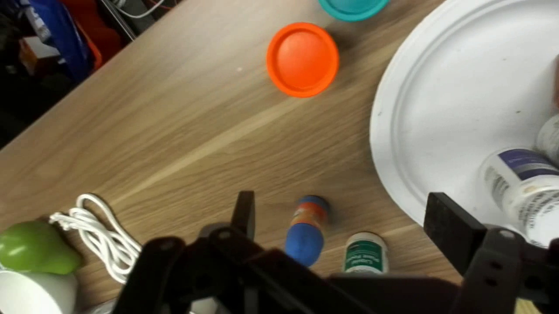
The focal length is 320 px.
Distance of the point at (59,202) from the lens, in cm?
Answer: 43 cm
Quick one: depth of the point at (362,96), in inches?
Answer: 11 in
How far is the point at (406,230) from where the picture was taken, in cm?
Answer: 32 cm
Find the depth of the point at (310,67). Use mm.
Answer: 228 mm
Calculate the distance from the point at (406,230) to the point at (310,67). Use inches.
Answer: 8 in
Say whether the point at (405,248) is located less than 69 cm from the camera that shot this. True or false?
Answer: True
